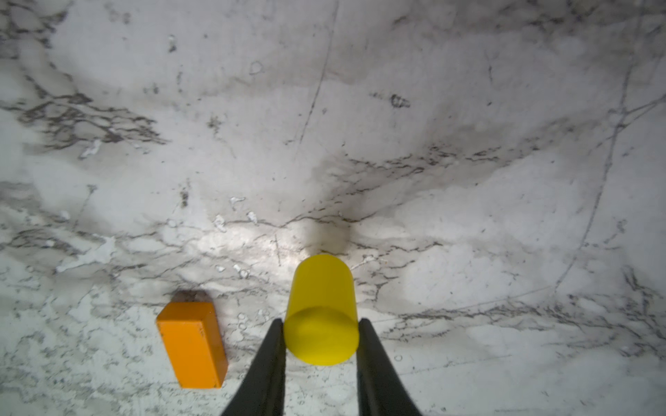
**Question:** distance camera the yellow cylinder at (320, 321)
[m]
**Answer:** 0.082

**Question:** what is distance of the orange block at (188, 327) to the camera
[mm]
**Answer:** 135

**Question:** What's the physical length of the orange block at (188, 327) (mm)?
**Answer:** 58

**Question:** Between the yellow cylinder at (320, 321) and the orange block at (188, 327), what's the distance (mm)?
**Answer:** 98

